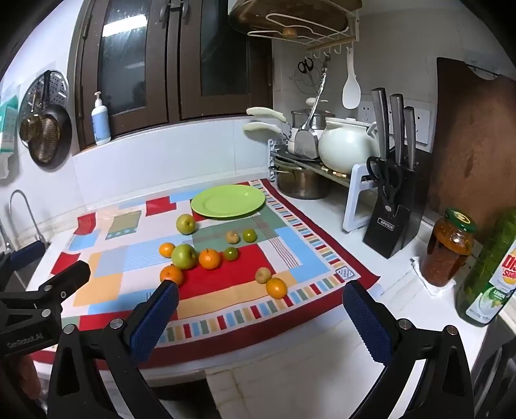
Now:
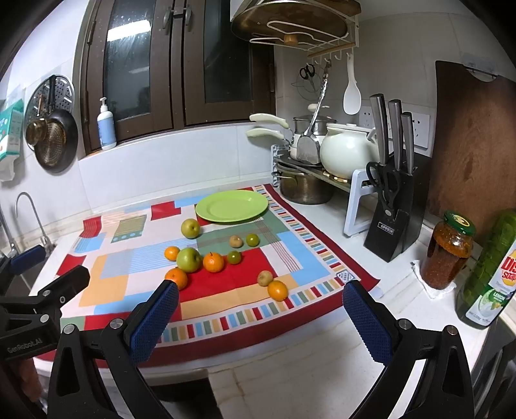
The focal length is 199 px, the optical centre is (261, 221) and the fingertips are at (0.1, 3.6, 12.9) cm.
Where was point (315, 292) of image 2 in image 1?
[315, 290]
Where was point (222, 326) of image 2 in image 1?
[220, 325]
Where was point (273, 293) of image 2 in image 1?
[271, 290]
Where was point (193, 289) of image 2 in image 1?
[189, 287]
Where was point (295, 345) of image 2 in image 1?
[294, 345]
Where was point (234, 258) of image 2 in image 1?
[231, 255]
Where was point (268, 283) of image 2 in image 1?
[266, 280]
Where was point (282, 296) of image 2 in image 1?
[281, 293]
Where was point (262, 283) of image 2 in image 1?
[261, 281]
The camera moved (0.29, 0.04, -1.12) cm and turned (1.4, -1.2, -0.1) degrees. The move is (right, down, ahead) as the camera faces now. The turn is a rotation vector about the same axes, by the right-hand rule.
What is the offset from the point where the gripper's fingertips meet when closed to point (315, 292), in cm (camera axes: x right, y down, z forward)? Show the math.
In image 1: (315, 290)
Lens distortion: small
Corrected for the turn = (315, 290) rotated by (-1.4, 1.2, 0.1) degrees = (320, 296)
Disparity in x = 320 - 315 = 5 px, too small to triangulate
Depth ≈ 31.8 cm
Right of the camera ≈ 9.4 cm
Down from the camera ≈ 12.3 cm
From the fingertips = (right, down, depth) - fingertips = (9.4, 12.3, 31.8) - (0.1, 3.6, 12.9) = (9.3, 8.7, 18.9) cm
Between the fingers? no
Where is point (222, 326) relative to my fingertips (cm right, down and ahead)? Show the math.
In image 1: (220, 325)
Lens distortion: too large to triangulate
Depth ≈ 26.4 cm
Right of the camera ≈ -5.7 cm
Down from the camera ≈ 15.7 cm
From the fingertips = (right, down, depth) - fingertips = (-5.7, 15.7, 26.4) - (0.1, 3.6, 12.9) = (-5.8, 12.1, 13.5) cm
Between the fingers? no
